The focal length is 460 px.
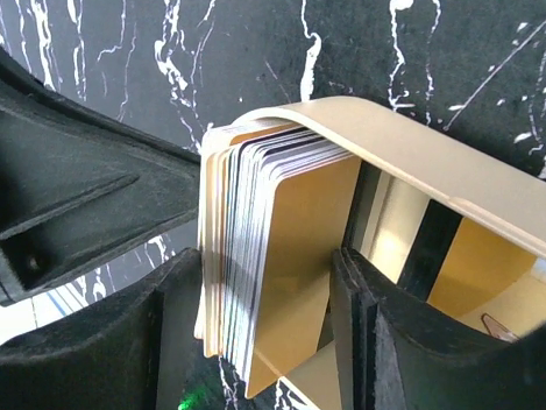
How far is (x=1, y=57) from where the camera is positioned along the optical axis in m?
0.17

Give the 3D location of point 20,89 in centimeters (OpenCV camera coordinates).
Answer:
(-8.9, -4.1, 16.3)

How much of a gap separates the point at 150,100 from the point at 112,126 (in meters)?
0.10

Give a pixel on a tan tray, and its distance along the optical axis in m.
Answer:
(475, 182), 0.111 m

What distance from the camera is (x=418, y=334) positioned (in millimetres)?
75

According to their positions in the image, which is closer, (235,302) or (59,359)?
(59,359)

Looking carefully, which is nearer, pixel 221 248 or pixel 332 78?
pixel 221 248

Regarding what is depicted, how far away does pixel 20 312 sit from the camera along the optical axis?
0.62m

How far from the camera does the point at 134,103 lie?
27.5cm

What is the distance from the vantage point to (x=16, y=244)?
0.15m

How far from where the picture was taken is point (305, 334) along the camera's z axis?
6.50 inches

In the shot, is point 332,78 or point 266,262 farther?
point 332,78

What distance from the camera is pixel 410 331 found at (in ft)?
0.25

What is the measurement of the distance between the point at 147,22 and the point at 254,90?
84mm

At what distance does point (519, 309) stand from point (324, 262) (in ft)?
0.20

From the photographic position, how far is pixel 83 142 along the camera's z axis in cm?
15.7

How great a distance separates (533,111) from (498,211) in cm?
4.2

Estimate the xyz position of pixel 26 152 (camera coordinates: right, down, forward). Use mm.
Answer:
(-81, -17, 152)
